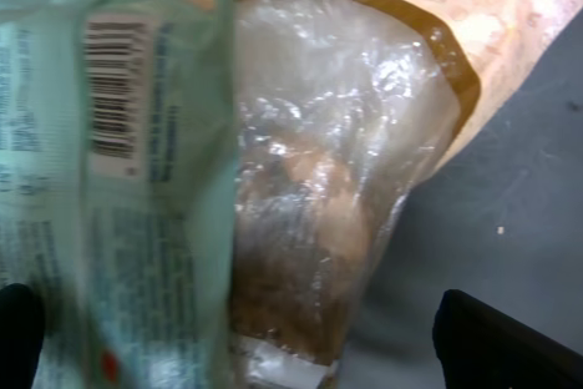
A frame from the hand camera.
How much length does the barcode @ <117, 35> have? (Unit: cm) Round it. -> 3
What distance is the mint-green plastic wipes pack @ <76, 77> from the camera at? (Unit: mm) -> 76
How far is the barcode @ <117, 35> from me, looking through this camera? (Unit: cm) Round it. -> 7
